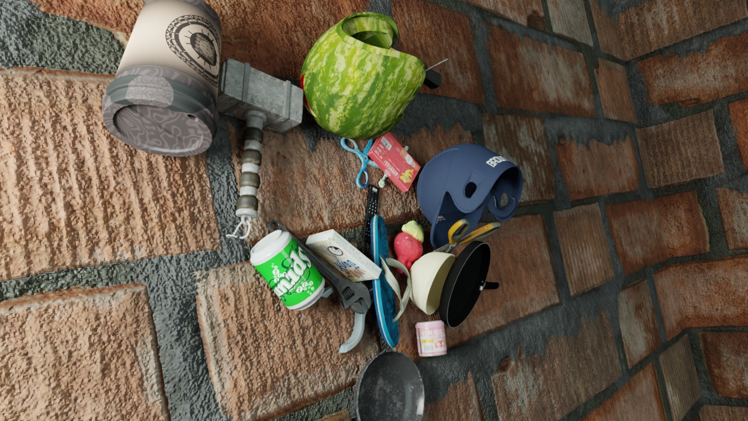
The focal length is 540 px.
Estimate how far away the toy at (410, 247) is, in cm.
127.0
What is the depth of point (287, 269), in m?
0.955
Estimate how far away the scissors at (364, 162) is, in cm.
124.3
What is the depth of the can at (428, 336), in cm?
125.0
